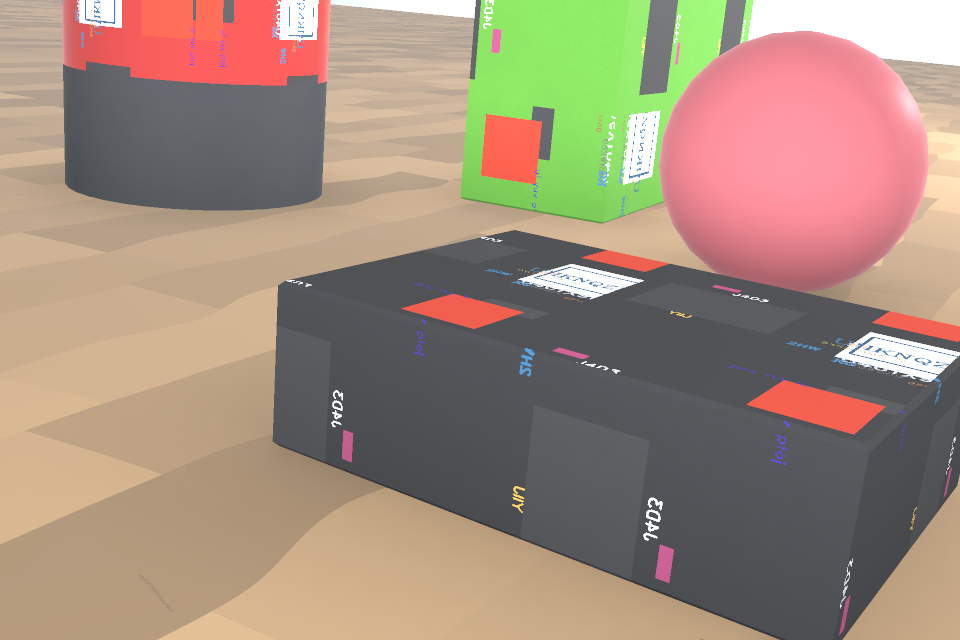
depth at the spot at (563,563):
15.4 centimeters
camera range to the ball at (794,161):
27.6 centimeters
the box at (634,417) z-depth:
14.5 centimeters
